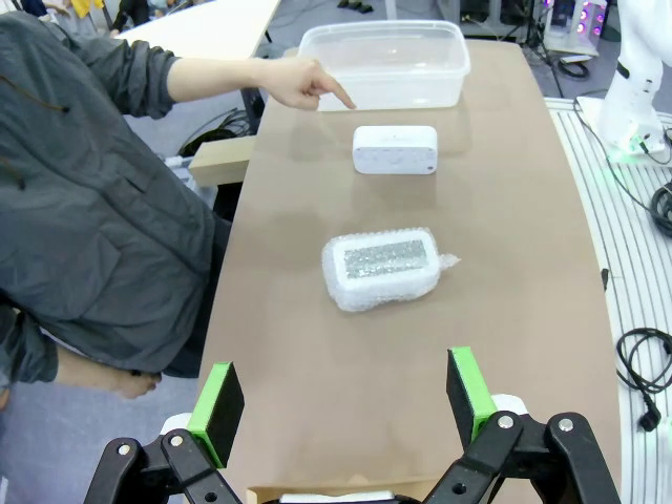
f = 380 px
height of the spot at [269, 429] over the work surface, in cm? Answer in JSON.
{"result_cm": 0.0}
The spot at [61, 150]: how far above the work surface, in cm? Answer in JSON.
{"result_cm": 25.8}
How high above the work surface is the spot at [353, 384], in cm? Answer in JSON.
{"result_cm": 0.0}
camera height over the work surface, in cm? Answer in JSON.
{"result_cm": 49.8}
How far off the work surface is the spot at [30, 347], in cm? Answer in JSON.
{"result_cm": 13.2}
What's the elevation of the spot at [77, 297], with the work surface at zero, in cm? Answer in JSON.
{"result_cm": 12.3}
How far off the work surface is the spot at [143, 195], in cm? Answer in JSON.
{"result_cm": 10.4}
